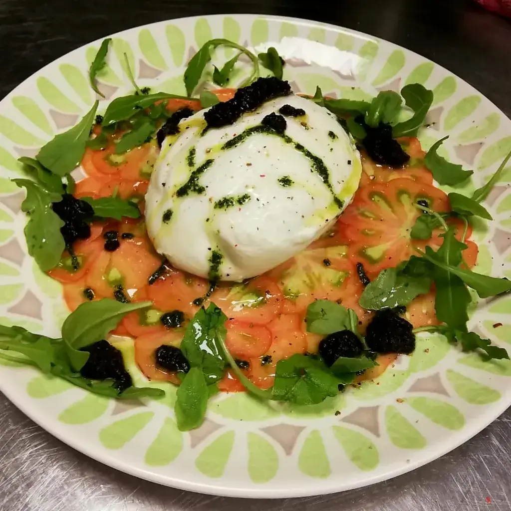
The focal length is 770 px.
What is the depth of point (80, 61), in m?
0.445
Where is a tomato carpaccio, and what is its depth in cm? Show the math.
Position in the image: (263, 294)
Edges: (52, 276), (475, 251)
Span in pixels = √((475 − 52)² + (276 − 251)²) = 424 px
Physical span ≈ 21.2 cm
Depth = focal length × physical span / span in pixels = 770 × 21.2 / 424 = 38.5 cm
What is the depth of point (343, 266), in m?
0.391
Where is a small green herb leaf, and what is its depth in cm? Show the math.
Position in the image: (450, 285)
Edges: (447, 231), (453, 329)
Span in pixels = √((453 − 447)² + (329 − 231)²) = 98 px
Physical span ≈ 4.6 cm
Depth = focal length × physical span / span in pixels = 770 × 4.6 / 98 = 36.1 cm
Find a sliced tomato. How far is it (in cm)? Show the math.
Position in the image: (386, 221)
Edges: (350, 253), (431, 186)
Span in pixels = √((431 − 350)² + (253 − 186)²) = 105 px
Physical span ≈ 5.6 cm
Depth = focal length × physical span / span in pixels = 770 × 5.6 / 105 = 41.1 cm
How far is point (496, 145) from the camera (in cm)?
42.4
